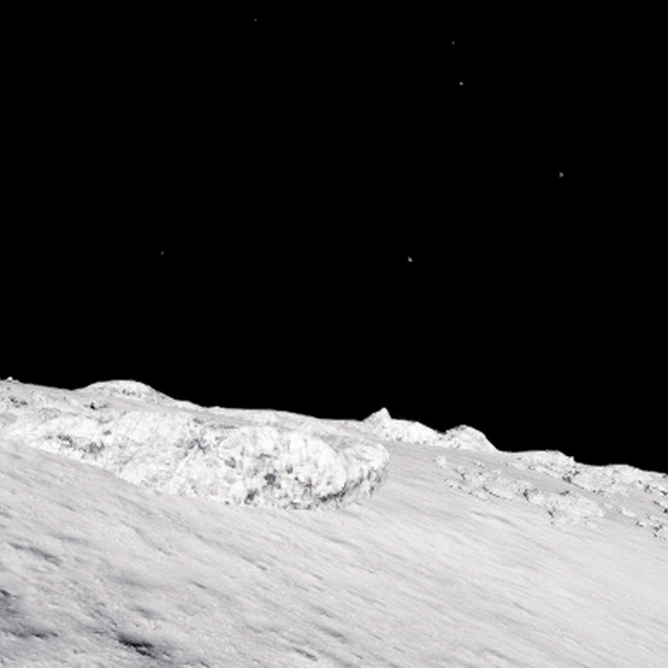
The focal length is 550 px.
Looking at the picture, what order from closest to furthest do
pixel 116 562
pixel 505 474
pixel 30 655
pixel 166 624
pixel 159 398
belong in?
pixel 30 655 < pixel 166 624 < pixel 116 562 < pixel 505 474 < pixel 159 398

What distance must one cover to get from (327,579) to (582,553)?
1409 centimetres

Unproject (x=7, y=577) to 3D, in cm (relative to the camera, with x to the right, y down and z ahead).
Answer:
(-534, 399, 871)

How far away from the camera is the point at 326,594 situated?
12788 millimetres

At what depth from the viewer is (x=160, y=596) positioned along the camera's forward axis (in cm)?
988

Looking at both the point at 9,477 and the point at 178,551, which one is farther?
the point at 9,477

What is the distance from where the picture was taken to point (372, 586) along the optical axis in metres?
14.4

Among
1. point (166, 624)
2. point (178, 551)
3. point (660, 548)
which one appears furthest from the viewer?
point (660, 548)

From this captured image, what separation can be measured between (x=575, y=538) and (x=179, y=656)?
70.5 ft

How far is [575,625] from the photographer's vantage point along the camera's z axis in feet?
53.3

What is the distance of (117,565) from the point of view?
1062 cm

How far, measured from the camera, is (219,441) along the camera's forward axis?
1816cm

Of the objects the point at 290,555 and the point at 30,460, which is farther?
the point at 30,460

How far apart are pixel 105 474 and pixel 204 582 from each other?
7.06m

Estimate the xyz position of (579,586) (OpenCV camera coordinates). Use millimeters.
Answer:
(8159, 8536, 19643)

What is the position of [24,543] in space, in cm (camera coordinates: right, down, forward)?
(-597, 405, 1028)

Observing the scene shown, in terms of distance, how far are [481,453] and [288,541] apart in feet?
98.6

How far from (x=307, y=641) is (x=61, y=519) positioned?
6.26 metres

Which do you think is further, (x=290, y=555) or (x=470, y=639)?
(x=290, y=555)

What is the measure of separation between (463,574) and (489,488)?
11224 millimetres

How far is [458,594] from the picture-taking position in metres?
15.8

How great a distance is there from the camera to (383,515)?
20.8 meters

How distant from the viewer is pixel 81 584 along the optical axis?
9.32 m
